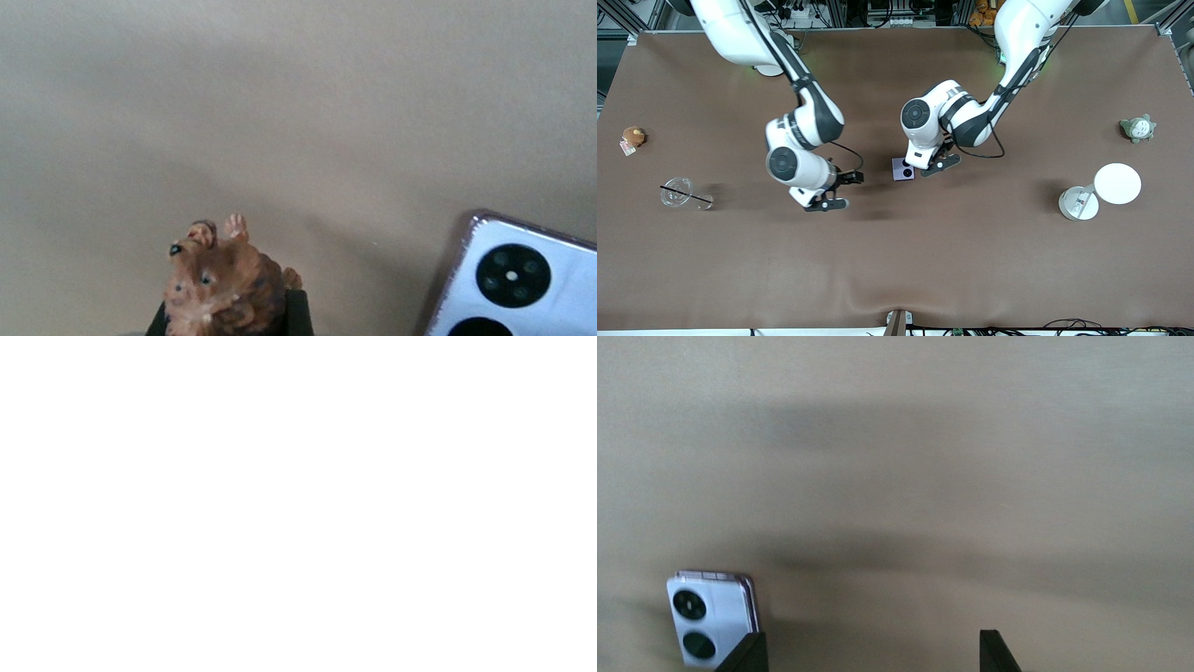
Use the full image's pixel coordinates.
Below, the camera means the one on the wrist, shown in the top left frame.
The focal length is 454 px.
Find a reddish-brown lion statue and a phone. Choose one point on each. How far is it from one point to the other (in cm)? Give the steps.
Reddish-brown lion statue: at (220, 308), depth ≈ 11.3 cm
Phone: at (522, 313), depth ≈ 20.7 cm
Difference across the image ≈ 13.4 cm
Depth difference = 20.7 − 11.3 = 9.4 cm
Total distance = √(difference across the image² + depth difference²) = √(13.4² + 9.4²) = 16.4 cm
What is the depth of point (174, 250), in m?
0.115
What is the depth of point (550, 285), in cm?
20.2
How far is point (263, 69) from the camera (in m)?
0.237
